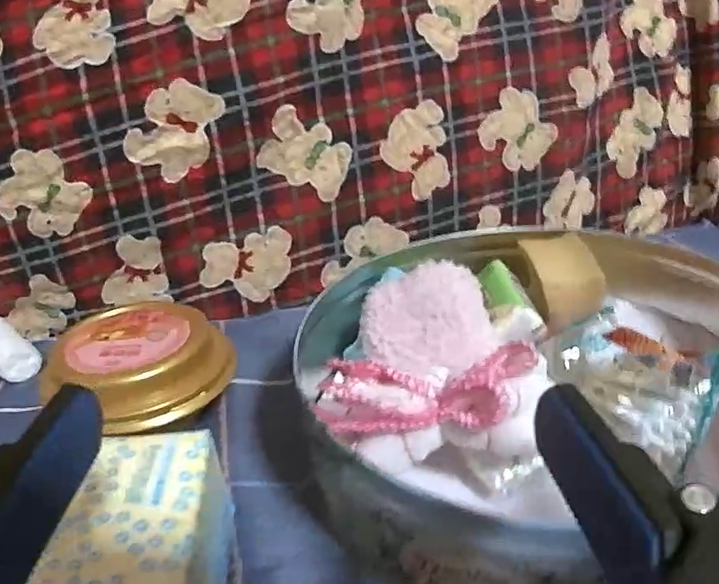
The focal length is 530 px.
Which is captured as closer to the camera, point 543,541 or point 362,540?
point 543,541

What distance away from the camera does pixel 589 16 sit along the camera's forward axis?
38.6 centimetres

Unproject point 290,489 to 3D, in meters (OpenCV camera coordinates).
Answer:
(-0.032, 0.097, 0.239)

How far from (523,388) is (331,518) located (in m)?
0.098

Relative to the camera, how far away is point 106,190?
1.123ft

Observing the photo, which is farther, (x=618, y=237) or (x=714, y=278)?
(x=618, y=237)

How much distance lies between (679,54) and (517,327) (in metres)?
0.415

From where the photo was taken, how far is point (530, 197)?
45.6 centimetres

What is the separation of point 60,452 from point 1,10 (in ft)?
1.102

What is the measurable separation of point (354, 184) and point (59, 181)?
0.230m

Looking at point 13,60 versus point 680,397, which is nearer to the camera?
point 680,397

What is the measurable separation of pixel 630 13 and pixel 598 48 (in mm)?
76

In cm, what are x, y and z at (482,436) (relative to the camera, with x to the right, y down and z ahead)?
(5.1, 6.0, 20.4)

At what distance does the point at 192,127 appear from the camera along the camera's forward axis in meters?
0.345

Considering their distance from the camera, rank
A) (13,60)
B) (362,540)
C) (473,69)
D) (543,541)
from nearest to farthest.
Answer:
(543,541), (362,540), (13,60), (473,69)

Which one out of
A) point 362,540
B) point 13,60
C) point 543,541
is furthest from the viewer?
point 13,60

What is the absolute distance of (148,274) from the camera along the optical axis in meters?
0.389

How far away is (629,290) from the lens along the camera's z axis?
0.346 metres

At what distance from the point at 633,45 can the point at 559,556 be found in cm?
48.7

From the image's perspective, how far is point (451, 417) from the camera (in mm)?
209

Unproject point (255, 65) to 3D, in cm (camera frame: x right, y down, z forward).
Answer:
(-7.3, -16.0, 34.0)

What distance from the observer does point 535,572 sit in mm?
139

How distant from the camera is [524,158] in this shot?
438mm
